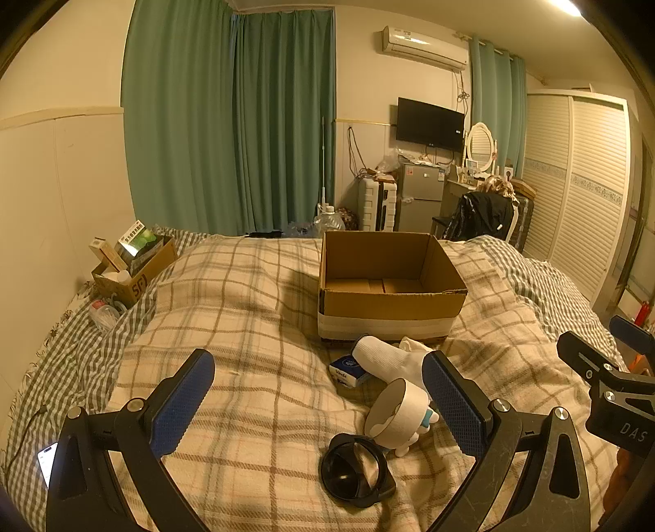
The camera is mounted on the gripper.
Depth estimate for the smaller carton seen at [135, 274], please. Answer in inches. 18.3 inches
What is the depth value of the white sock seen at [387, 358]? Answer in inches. 11.7 inches
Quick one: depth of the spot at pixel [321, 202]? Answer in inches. 93.3 inches
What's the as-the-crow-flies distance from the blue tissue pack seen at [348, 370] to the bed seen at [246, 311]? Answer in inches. 6.9 inches
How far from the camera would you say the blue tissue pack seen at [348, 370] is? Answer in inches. 12.7 inches
